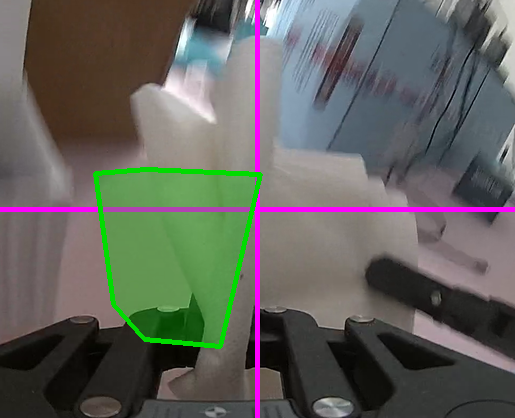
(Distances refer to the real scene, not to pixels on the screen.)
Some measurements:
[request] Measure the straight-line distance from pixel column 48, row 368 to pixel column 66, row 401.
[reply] Approx. 0.8cm.
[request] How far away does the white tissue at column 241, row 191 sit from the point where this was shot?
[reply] Approx. 10.0cm.
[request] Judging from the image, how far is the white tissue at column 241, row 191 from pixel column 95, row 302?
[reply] Approx. 16.5cm.
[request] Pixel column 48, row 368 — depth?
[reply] Approx. 6.7cm.
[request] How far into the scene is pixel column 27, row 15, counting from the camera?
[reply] Approx. 18.9cm.
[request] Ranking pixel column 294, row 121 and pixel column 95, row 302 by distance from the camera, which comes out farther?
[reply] Pixel column 294, row 121.
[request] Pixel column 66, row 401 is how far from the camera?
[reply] Approx. 6.7cm.
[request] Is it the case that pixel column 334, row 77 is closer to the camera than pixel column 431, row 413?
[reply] Nope.
